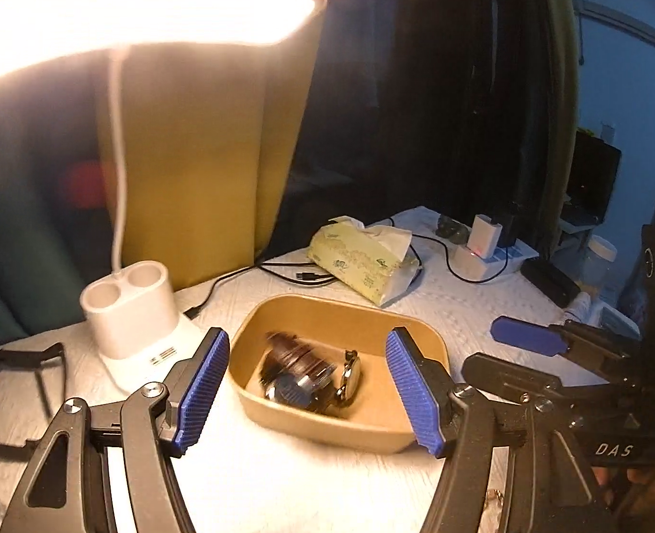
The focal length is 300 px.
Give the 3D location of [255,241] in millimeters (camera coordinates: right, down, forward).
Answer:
(-96, -33, 386)

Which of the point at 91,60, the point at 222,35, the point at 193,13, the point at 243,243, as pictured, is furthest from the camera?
the point at 243,243

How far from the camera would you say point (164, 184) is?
24.7 centimetres

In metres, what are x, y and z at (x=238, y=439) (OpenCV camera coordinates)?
(-0.065, 0.133, 0.190)

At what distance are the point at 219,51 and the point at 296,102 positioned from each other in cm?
10.7

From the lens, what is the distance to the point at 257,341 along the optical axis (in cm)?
24.4

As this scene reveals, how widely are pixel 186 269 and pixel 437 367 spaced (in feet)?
1.00

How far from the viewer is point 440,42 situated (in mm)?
668

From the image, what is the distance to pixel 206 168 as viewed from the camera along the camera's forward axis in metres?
0.26

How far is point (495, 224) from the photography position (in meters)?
0.40

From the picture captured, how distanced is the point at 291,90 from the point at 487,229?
337 mm

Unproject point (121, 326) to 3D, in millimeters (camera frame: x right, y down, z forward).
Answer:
(-174, 54, 204)

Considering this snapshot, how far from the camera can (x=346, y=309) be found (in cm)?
26.0

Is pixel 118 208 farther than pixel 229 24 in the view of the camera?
Yes

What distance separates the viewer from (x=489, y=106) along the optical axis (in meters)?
0.78

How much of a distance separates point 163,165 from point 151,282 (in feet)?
0.36

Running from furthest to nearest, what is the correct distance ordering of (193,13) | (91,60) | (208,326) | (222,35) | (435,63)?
(435,63), (208,326), (91,60), (222,35), (193,13)

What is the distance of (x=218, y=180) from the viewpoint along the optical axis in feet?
0.92

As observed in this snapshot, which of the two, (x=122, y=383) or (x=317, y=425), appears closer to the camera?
(x=317, y=425)

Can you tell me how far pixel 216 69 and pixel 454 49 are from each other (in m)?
0.90

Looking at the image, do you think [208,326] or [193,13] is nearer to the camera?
[193,13]

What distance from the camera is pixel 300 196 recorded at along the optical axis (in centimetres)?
45.5

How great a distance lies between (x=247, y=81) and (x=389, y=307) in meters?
0.29
